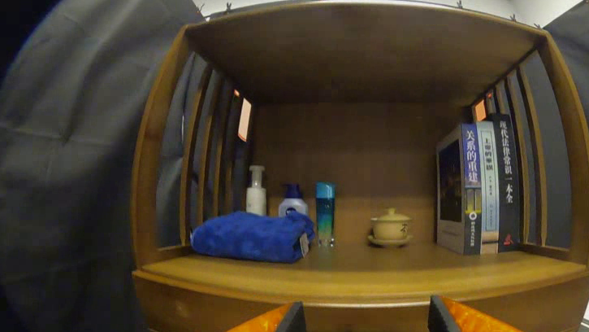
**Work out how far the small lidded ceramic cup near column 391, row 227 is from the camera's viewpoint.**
52.2 cm

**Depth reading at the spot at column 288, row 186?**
65.7 cm

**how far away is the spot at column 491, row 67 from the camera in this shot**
41.6 cm

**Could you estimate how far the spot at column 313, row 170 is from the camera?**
69.6 cm

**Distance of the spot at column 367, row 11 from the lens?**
35.2 cm

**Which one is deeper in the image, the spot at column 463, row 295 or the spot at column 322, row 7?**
the spot at column 322, row 7

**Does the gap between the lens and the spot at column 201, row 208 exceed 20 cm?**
yes

